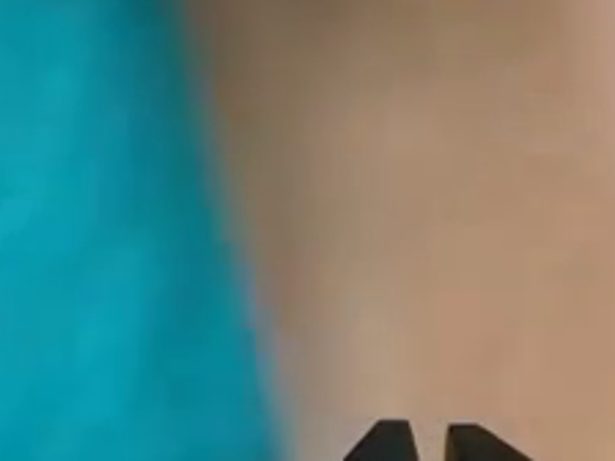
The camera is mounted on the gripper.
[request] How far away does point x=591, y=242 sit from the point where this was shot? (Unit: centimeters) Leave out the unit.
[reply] 17.1
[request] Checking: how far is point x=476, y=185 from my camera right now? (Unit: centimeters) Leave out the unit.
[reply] 17.4
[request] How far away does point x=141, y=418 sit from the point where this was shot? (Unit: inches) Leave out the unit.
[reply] 5.7
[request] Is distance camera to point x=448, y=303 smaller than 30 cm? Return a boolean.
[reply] True
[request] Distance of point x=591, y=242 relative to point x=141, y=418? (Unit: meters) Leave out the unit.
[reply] 0.091
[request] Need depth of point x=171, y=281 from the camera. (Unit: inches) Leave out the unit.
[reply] 6.1
